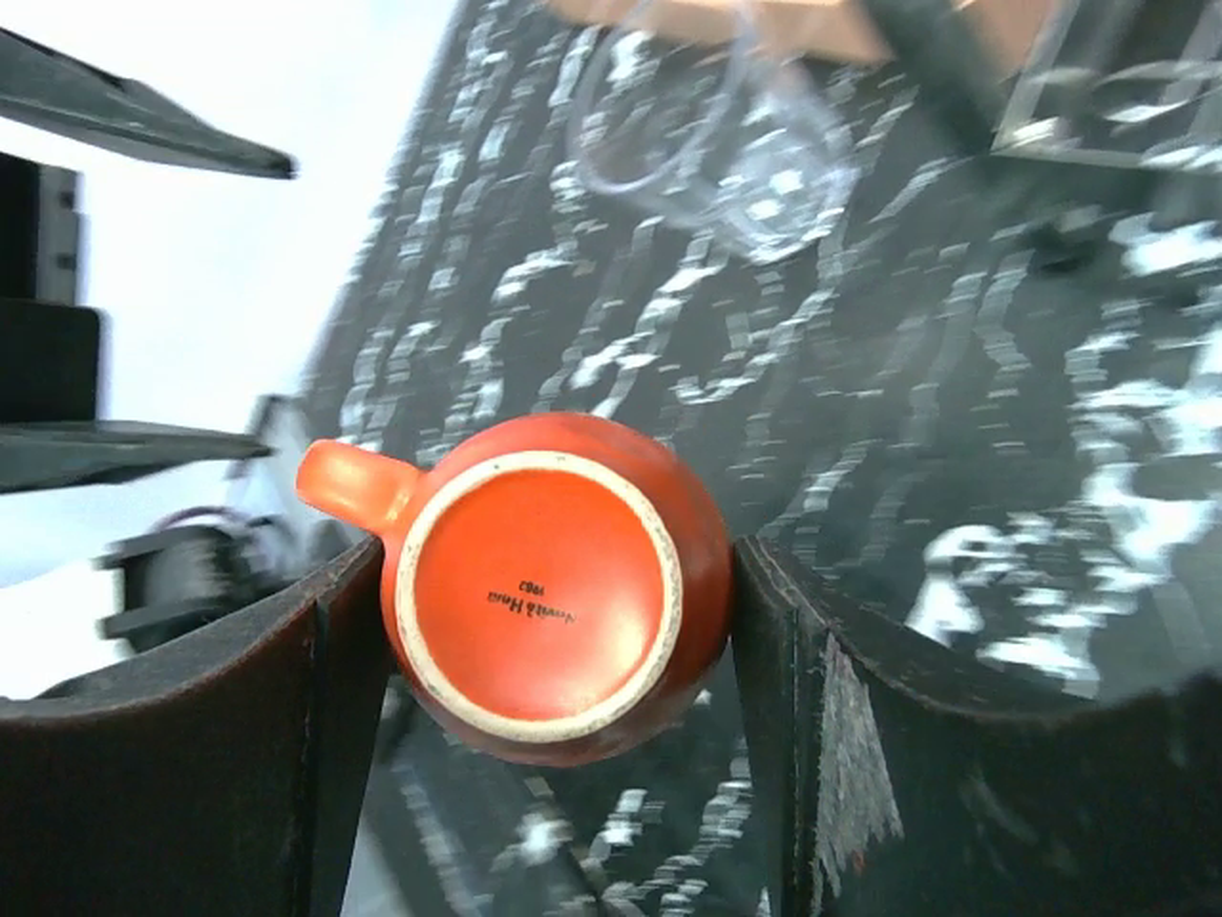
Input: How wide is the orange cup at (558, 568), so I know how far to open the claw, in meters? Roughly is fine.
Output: Approximately 0.05 meters
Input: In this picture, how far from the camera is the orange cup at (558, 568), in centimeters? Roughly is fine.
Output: Approximately 11 centimeters
